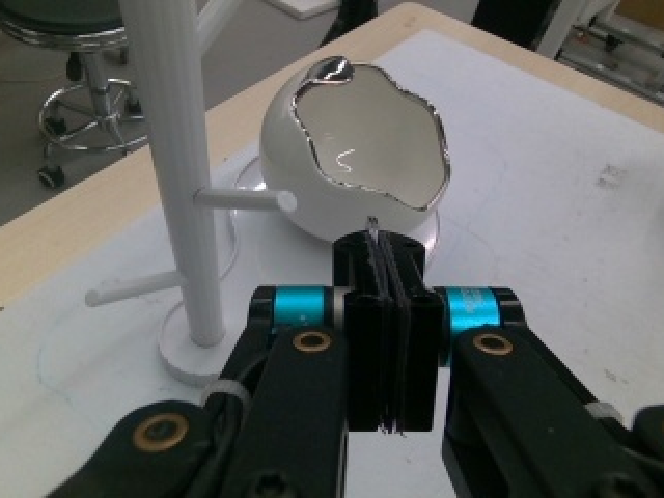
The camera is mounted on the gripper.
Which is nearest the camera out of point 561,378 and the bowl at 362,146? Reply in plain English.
In the depth comparison of point 561,378 and the bowl at 362,146, the closer one is point 561,378.
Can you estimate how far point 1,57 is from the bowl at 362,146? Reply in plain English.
A string stretched from the bowl at 362,146 to point 1,57 would measure 168.9 cm.
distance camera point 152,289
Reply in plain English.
From the lens, point 152,289 is about 19.5 cm away.
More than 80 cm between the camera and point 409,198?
Nope.
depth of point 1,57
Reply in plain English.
In camera coordinates, point 1,57 has a depth of 148.0 cm.
